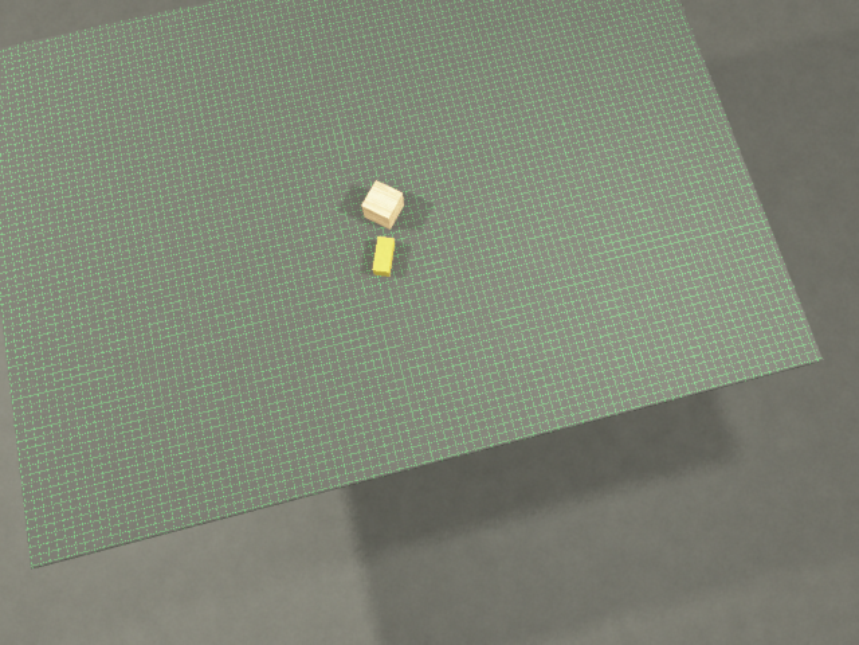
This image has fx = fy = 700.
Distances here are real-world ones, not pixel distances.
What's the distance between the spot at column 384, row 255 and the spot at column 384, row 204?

3.1 inches

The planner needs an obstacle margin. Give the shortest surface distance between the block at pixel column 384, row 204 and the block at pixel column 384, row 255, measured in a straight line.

0.9 inches

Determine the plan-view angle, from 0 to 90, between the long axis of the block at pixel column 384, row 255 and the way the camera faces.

9°

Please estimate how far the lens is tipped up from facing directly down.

14°

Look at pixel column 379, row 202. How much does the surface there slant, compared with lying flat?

0°

